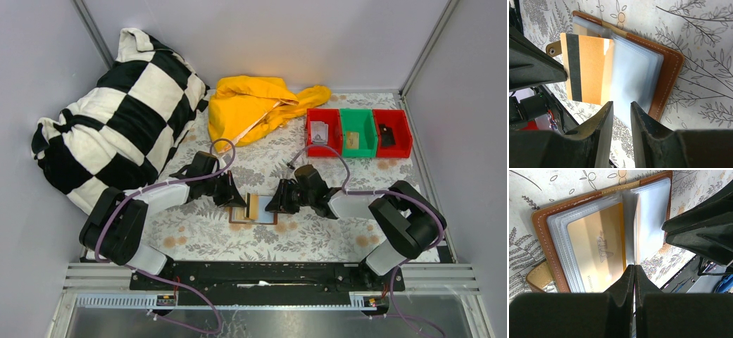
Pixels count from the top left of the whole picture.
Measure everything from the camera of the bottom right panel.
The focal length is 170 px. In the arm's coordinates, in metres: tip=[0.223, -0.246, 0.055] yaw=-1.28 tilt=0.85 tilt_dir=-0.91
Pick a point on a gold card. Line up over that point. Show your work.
Gold card: at (595, 246)
Spot straight below the gripper: (612, 251)
Error right in the image ≈ -0.018 m
Error up in the image ≈ 0.015 m
Image right, in the arm's axes = (cos(yaw), sin(yaw)) = (cos(-1.28), sin(-1.28)) = (0.287, -0.958)
Image up, in the arm's axes = (-sin(yaw), cos(yaw)) = (0.958, 0.287)
Move = error right × image right + error up × image up = -0.018 × (0.287, -0.958) + 0.015 × (0.958, 0.287) = (0.009, 0.022) m
Target = tip + move = (0.223, -0.246) + (0.009, 0.022) = (0.232, -0.224) m
Distance to move = √(0.009² + 0.022²) = 0.024 m
Lined up to begin with (within 0.02 m)? 0.024 ≥ 0.02, so no
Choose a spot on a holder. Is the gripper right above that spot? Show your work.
Holder: at (542, 232)
Spot straight below the gripper: (612, 251)
Error right in the image ≈ -0.053 m
Error up in the image ≈ 0.040 m
Image right, in the arm's axes = (cos(yaw), sin(yaw)) = (cos(-1.28), sin(-1.28)) = (0.287, -0.958)
Image up, in the arm's axes = (-sin(yaw), cos(yaw)) = (0.958, 0.287)
Move = error right × image right + error up × image up = -0.053 × (0.287, -0.958) + 0.040 × (0.958, 0.287) = (0.023, 0.062) m
Target = tip + move = (0.223, -0.246) + (0.023, 0.062) = (0.246, -0.184) m
Distance to move = √(0.023² + 0.062²) = 0.066 m
Lined up (within 0.02 m)? 0.066 ≥ 0.02, so no
